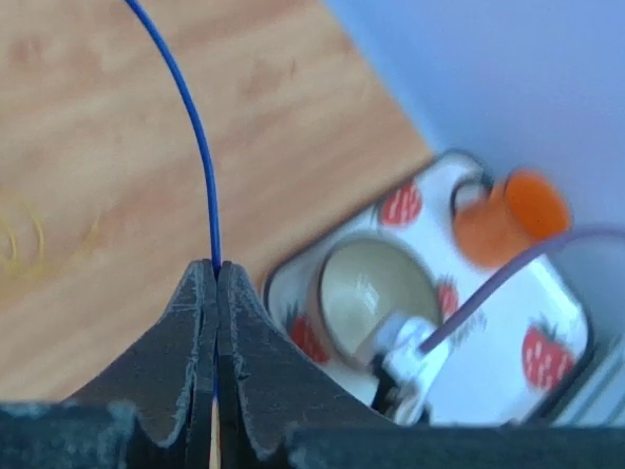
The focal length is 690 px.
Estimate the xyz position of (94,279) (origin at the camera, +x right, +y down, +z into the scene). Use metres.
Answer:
(-0.185, 0.038, 0.562)

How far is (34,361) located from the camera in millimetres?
516

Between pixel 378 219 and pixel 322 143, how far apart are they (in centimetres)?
10.0

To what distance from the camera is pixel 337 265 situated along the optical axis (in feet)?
2.018

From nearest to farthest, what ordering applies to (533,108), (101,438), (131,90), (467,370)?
(101,438)
(131,90)
(467,370)
(533,108)

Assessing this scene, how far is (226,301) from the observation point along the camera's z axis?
0.117 meters

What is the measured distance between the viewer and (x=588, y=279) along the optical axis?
819 mm

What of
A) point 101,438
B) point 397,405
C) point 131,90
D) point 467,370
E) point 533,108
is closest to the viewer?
point 101,438

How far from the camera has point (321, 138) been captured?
73.8cm

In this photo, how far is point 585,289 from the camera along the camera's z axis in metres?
0.827

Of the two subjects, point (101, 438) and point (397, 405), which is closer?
point (101, 438)

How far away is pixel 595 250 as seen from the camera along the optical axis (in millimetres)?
796

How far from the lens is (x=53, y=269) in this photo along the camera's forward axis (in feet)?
1.795

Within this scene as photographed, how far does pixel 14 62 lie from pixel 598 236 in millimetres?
622

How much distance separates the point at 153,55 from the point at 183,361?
628 millimetres

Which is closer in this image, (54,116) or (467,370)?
(54,116)

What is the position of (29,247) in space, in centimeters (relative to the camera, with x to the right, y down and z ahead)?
(-23.5, 1.1, 54.3)

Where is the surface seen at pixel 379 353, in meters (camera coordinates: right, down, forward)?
(0.038, 0.070, 0.424)

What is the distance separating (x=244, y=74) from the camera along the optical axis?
718 mm

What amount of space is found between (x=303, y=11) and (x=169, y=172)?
0.288 metres

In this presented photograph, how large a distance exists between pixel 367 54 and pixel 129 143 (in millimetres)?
329

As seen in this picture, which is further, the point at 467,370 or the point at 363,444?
the point at 467,370

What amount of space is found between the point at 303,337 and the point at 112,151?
0.245 meters
